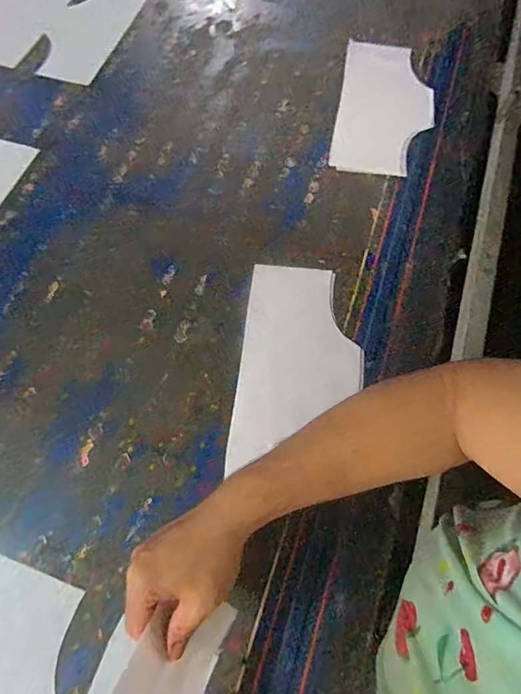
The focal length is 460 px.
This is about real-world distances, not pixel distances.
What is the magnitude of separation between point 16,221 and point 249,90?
1.511 feet

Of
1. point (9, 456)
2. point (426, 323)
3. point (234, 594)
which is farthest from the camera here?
point (426, 323)

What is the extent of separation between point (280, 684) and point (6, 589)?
0.312 meters

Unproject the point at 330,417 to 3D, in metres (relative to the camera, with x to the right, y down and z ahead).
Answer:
(0.062, 0.062, 0.403)

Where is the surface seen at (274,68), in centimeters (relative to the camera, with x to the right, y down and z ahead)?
(2.5, -51.1, 83.7)

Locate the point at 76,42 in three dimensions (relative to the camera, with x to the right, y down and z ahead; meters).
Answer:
(-0.365, -0.604, 0.905)

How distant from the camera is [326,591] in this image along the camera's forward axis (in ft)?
1.664

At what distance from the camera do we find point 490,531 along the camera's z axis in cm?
34.7

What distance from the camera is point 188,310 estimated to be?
0.636m

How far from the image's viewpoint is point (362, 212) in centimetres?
70.2

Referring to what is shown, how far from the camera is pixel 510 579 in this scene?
0.906ft

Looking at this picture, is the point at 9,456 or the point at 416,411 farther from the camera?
the point at 9,456

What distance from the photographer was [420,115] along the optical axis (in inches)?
30.12

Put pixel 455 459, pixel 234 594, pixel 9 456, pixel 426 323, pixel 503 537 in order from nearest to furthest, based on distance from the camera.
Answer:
pixel 503 537
pixel 455 459
pixel 234 594
pixel 9 456
pixel 426 323

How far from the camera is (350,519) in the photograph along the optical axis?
0.533 meters

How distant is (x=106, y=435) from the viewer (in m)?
0.570

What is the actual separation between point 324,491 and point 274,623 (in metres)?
0.202

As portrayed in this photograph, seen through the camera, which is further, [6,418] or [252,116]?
[252,116]

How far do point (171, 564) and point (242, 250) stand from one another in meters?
0.442

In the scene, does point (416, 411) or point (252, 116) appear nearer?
point (416, 411)

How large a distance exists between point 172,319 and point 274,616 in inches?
15.07

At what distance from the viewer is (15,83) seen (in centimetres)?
86.1

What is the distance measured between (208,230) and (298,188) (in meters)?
0.160
